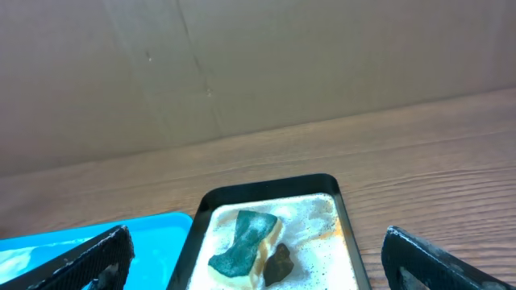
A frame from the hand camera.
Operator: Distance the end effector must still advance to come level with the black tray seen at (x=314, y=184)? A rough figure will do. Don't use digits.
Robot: Twenty-four centimetres
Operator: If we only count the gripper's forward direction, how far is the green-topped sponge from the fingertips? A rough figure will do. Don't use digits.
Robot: Twelve centimetres
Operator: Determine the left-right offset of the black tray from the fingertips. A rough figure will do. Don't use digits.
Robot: Right eight centimetres
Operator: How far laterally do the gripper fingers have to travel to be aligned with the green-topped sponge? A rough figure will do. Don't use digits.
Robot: Left two centimetres
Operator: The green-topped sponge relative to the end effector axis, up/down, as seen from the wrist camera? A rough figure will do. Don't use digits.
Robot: Down fifteen centimetres
